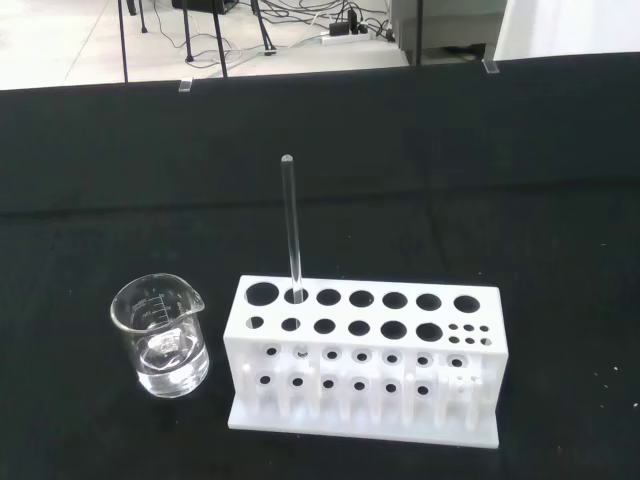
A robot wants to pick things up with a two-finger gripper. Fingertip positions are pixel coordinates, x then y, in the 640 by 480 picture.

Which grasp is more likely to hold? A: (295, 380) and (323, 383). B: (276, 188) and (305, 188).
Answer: B

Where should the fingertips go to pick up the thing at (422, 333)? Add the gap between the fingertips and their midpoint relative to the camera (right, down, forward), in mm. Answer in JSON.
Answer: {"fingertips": [[263, 201], [318, 196]], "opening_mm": 39, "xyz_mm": [-22, -29, 421]}

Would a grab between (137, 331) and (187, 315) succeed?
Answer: No

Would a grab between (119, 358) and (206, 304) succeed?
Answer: Yes

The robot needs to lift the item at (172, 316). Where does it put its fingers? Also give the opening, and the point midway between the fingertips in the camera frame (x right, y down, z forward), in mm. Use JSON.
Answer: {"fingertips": [[110, 342], [212, 305]], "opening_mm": 90, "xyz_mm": [-140, 72, 537]}

